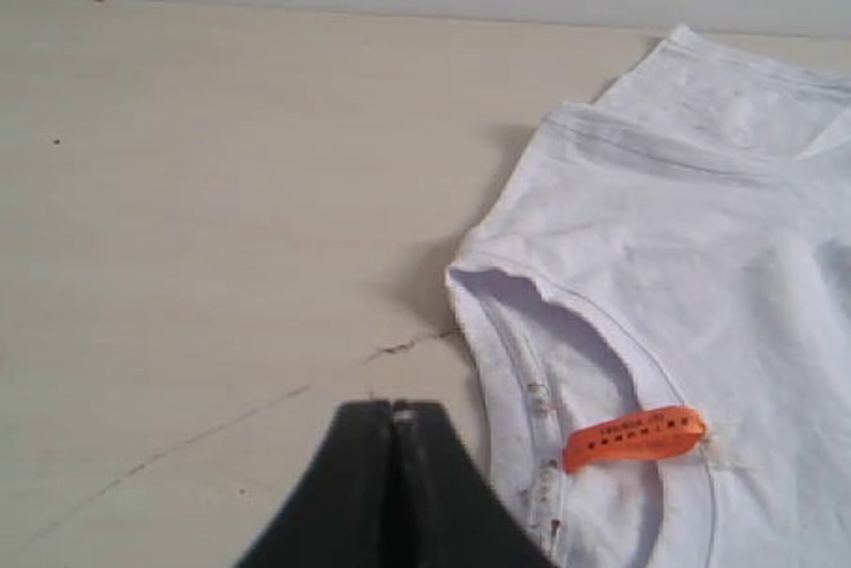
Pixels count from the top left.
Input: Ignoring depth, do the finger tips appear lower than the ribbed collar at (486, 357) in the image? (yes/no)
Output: Yes.
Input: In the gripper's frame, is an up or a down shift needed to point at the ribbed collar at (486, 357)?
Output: You'd move down.
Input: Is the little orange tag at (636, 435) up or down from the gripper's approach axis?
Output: Shift down.
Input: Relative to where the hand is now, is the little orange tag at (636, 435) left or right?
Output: Right.
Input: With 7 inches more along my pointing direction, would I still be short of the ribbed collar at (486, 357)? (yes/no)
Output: Yes
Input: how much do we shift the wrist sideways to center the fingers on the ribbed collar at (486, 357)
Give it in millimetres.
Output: From here, 40 millimetres to the right.
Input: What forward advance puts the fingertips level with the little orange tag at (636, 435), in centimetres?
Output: 17.9 centimetres ahead.
